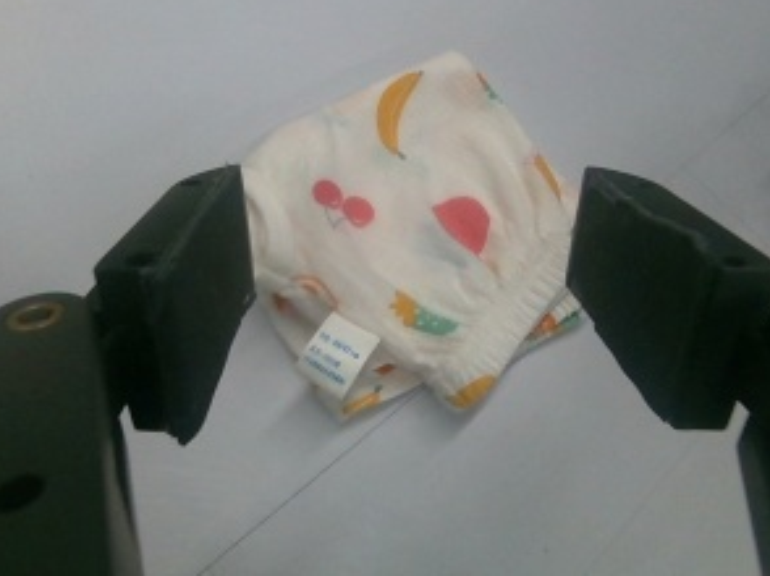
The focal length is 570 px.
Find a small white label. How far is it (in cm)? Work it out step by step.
Location: (341, 344)
Edges: (318, 383), (353, 325)
Size in the image = √((353 - 318)² + (383 - 325)²) = 68 px
Actual size ≈ 2.4 cm
Depth = focal length · actual size / size in the image = 570 · 2.4 / 68 = 20.1 cm
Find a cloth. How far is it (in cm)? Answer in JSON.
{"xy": [412, 202], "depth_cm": 26.2}
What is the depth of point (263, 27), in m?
0.308
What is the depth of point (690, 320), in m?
0.081
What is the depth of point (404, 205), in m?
0.261
